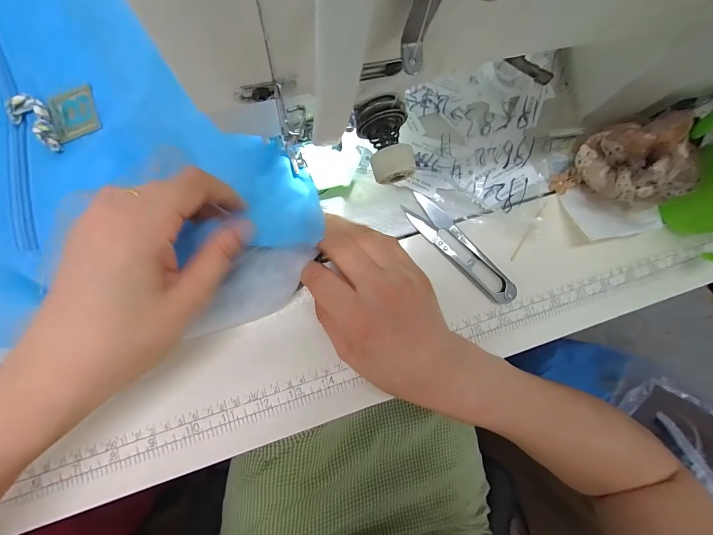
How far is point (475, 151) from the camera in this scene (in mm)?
282

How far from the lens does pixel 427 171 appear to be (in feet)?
0.90

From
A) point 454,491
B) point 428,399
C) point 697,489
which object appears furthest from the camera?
point 454,491

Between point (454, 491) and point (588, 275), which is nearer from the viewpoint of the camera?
point (588, 275)

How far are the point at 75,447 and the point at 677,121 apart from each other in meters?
0.48

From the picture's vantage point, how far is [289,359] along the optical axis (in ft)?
0.83

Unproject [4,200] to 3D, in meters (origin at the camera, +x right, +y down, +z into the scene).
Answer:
(-0.242, -0.046, 0.221)

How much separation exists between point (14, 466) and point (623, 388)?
0.78m

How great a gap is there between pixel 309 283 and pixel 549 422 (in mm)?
210

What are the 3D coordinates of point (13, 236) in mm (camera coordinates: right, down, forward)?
(-233, -21, 218)

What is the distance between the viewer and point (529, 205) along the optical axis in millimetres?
285

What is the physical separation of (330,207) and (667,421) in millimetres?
811

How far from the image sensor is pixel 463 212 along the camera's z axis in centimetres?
27.8

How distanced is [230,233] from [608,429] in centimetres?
32.3

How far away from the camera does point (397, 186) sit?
0.28 m

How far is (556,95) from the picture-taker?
0.29 meters

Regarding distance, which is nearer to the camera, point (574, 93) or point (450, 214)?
point (450, 214)

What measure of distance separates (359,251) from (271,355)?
4.36 inches

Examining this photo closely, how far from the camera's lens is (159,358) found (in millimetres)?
171

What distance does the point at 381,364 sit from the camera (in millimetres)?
213

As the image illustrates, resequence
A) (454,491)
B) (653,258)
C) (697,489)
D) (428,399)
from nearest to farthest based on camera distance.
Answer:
1. (428,399)
2. (697,489)
3. (653,258)
4. (454,491)

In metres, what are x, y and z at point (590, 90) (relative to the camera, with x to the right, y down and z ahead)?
(0.208, -0.157, 0.286)
